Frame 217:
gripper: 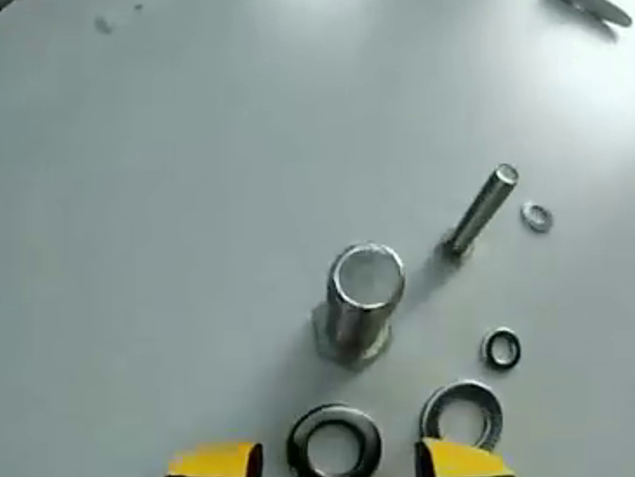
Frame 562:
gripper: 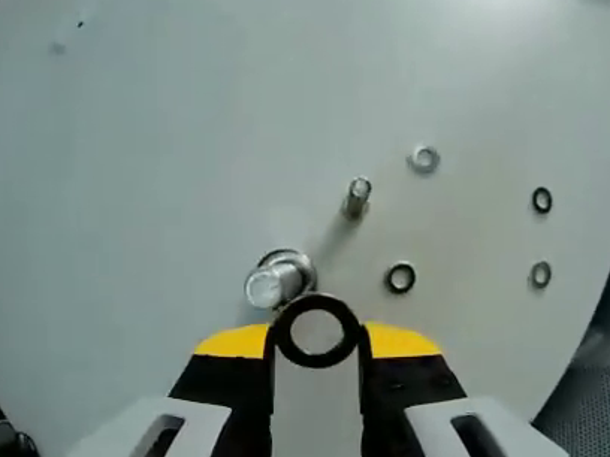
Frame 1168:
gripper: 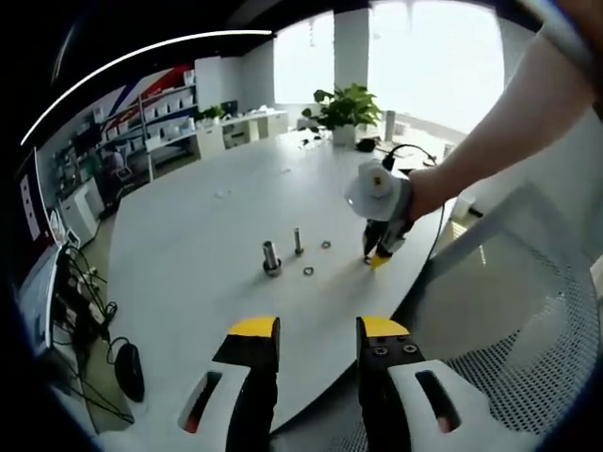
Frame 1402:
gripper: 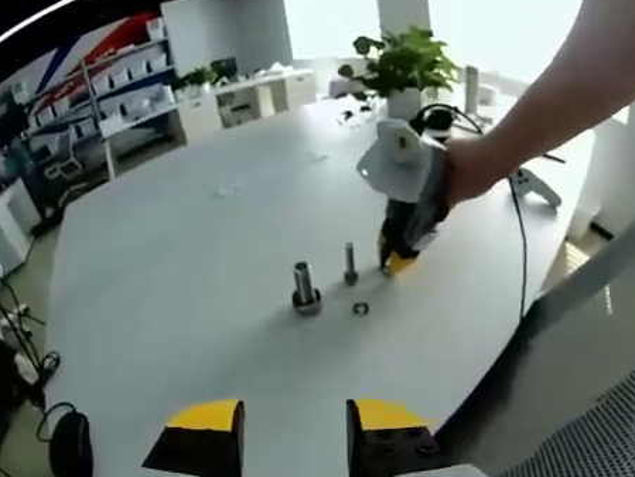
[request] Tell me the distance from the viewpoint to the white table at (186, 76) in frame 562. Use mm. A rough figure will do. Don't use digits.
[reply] Two hundred twenty-two millimetres.
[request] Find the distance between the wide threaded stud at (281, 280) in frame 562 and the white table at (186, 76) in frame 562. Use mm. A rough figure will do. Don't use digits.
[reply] One hundred eighty-six millimetres.
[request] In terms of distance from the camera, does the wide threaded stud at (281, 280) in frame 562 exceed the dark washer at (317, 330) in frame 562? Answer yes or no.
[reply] No.
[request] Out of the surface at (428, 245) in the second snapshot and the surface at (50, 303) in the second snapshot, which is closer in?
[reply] The surface at (428, 245) in the second snapshot.
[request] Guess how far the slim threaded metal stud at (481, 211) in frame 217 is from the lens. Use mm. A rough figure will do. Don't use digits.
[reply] One hundred twenty-nine millimetres.
